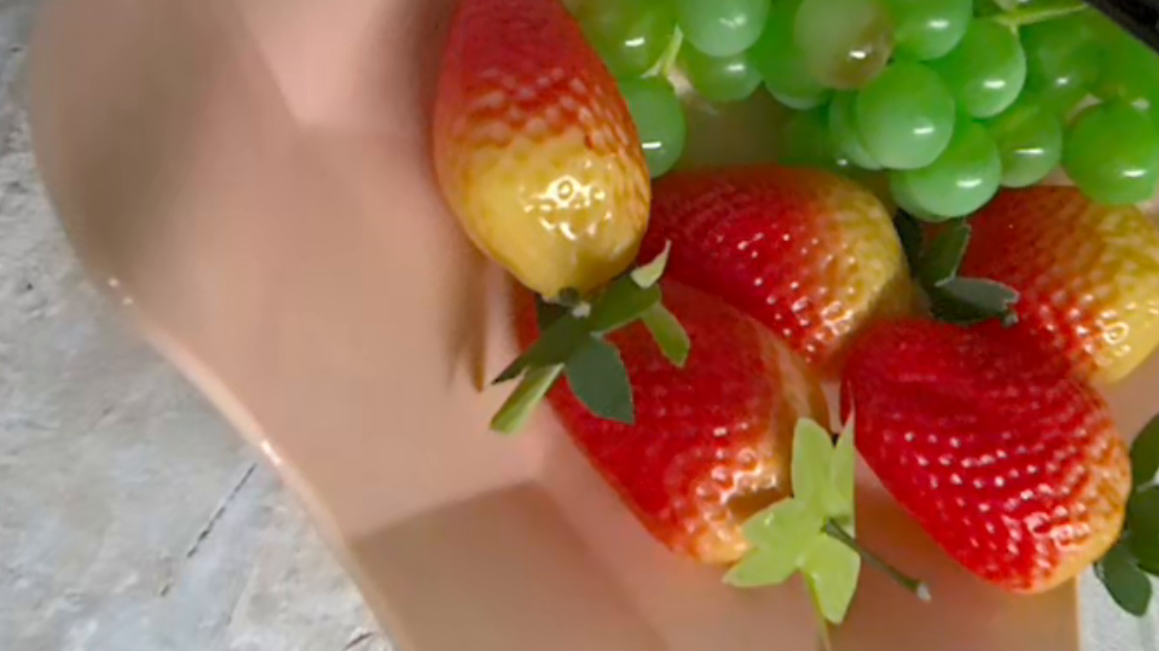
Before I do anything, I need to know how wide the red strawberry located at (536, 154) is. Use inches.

1.2 in

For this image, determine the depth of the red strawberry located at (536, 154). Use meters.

0.182 m

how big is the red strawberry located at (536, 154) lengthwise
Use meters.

0.048 m

